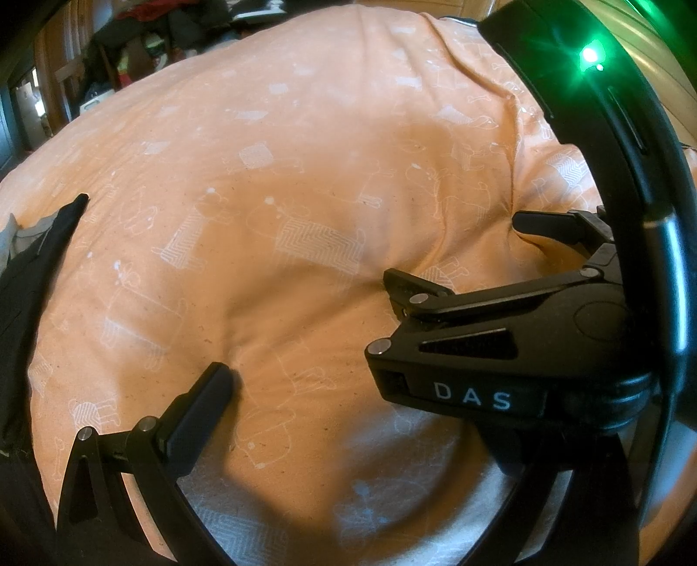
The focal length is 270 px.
### Report the depth value at the spot at pixel (193, 190). [millimetres]
133 mm.

### Report the depth value at the spot at pixel (448, 310). [millimetres]
83 mm.

### Report the depth value at the spot at pixel (316, 69). [millimetres]
229 mm.

### Report the depth value at the spot at pixel (493, 308). [millimetres]
73 mm.

### Report the depth value at the spot at pixel (143, 142). [millimetres]
171 mm.

### Report the depth value at the spot at pixel (173, 411). [millimetres]
73 mm.

### If I drew a straight line from the spot at pixel (173, 411) to the spot at pixel (143, 142), how long would it be in millimetres?
247 mm.

### Give me the range from the camera to the spot at pixel (158, 181). [millimetres]
132 mm.

